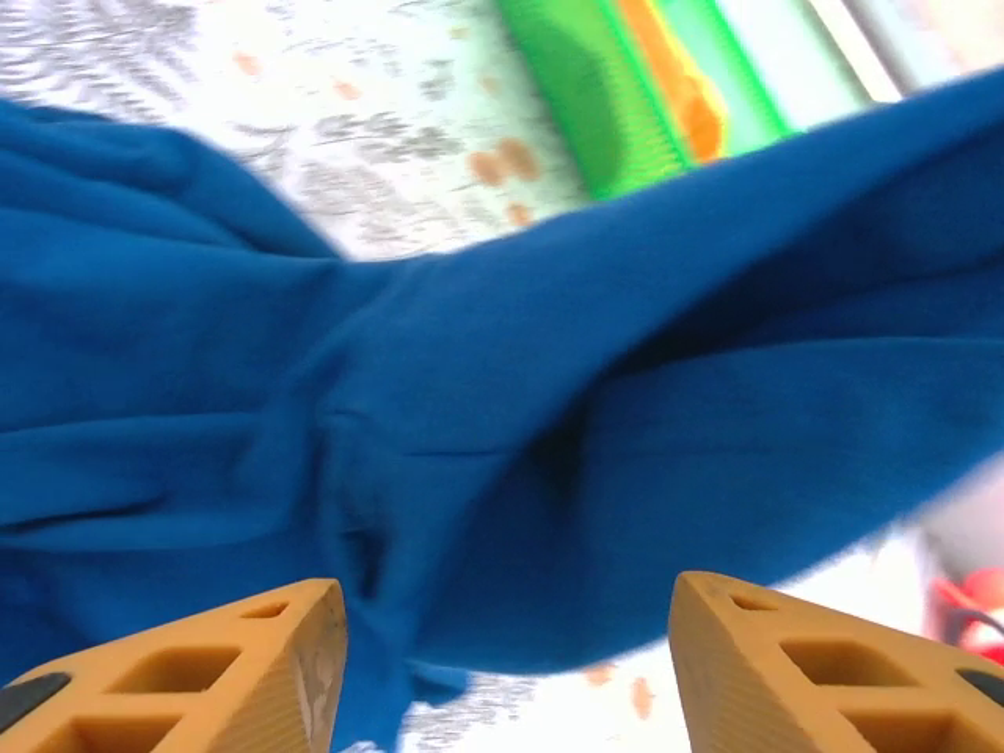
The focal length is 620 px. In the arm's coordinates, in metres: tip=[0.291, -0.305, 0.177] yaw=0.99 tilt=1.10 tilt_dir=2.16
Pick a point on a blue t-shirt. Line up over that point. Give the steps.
Blue t-shirt: pixel (471, 392)
Going straight down, the gripper lands at: (215, 673)
Error right in the picture ≈ 0.005 m
Error up in the picture ≈ 0.047 m
Picture right, in the arm's axes = (cos(yaw), sin(yaw)) = (cos(0.99), sin(0.99)) = (0.549, 0.836)
Picture up, in the arm's axes = (-sin(yaw), cos(yaw)) = (-0.836, 0.549)
Move = error right × picture right + error up × picture up = 0.005 × (0.549, 0.836) + 0.047 × (-0.836, 0.549) = (-0.037, 0.030) m
New position = tip + move = (0.291, -0.305) + (-0.037, 0.030) = (0.254, -0.275) m
Distance to move = √((-0.037)² + 0.030²) = 0.048 m
Lined up already (within 0.02 m)? 0.048 ≥ 0.02, so no
